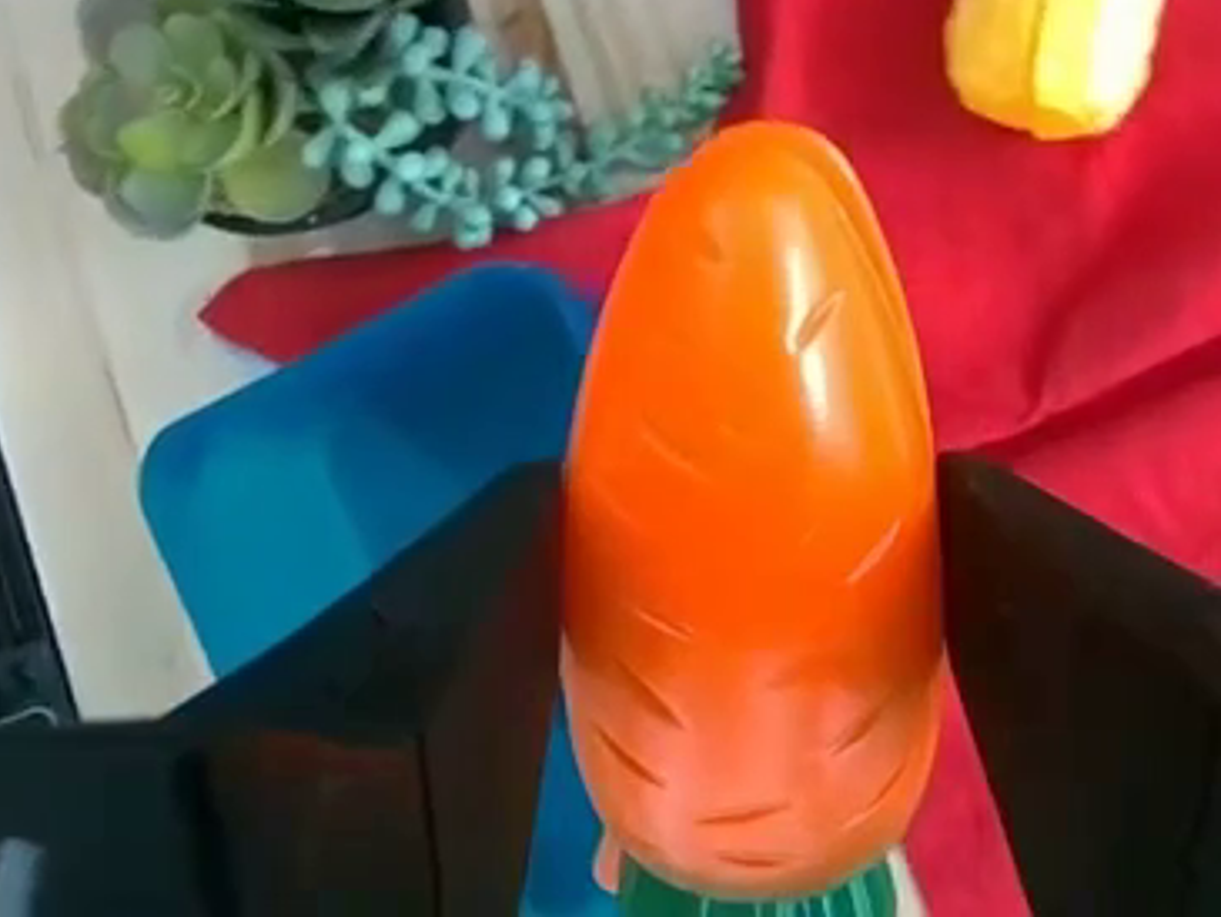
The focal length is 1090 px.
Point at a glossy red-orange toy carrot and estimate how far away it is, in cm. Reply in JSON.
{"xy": [750, 500], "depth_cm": 8.7}
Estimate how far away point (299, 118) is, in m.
0.261
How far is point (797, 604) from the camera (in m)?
0.088
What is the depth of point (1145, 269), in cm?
27.6
